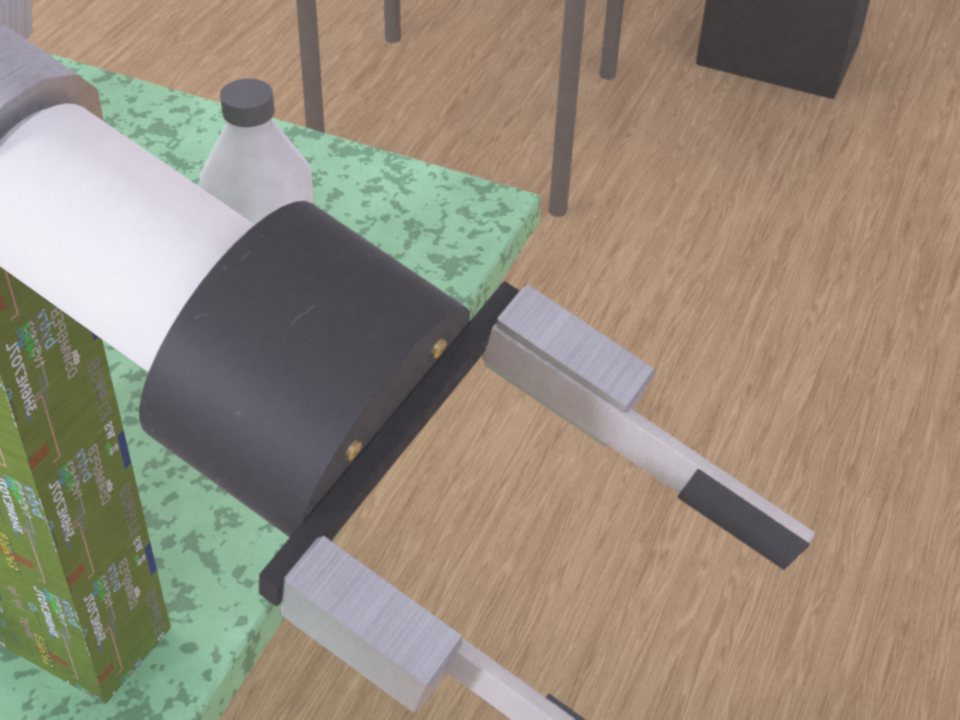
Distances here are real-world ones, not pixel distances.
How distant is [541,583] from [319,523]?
1.278 meters

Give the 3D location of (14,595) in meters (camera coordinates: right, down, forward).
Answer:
(-0.234, 0.118, 0.685)

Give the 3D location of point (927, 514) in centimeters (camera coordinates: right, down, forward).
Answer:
(54.1, 18.7, 165.1)

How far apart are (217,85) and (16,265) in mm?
1994

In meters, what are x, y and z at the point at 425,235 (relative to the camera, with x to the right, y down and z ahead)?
(-0.040, -0.091, 0.996)

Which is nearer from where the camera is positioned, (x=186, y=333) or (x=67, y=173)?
(x=186, y=333)

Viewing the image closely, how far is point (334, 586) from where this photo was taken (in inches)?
11.73

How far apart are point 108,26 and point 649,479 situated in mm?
1319

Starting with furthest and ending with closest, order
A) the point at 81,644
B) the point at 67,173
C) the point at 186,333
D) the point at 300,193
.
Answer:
the point at 300,193 → the point at 81,644 → the point at 67,173 → the point at 186,333

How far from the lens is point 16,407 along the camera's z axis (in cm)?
55.9

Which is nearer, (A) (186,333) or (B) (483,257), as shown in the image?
(A) (186,333)

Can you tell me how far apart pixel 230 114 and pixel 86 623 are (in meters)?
0.293

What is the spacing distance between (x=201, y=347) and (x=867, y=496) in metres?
1.476

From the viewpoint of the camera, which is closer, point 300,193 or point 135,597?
point 135,597

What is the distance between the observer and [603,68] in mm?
2284

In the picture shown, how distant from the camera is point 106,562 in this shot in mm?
666

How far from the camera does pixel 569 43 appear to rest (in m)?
1.825

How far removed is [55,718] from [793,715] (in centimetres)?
94.4

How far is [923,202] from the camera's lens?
2082mm

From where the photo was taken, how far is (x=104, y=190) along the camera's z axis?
1.064 feet

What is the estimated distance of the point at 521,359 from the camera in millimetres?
342

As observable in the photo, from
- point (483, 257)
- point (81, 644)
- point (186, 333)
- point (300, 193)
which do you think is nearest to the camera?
point (186, 333)

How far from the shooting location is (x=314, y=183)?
103.6 centimetres
